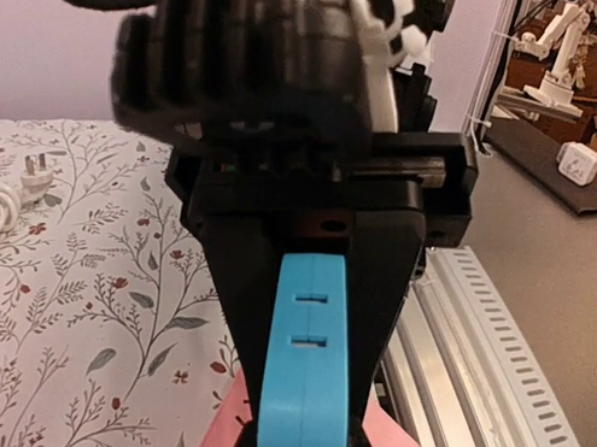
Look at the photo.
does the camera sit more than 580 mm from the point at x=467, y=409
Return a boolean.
false

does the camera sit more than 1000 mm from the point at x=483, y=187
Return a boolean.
false

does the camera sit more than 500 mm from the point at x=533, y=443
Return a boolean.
false

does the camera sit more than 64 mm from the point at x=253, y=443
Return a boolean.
true

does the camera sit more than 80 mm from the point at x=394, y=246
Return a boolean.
true

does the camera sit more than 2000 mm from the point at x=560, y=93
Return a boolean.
false

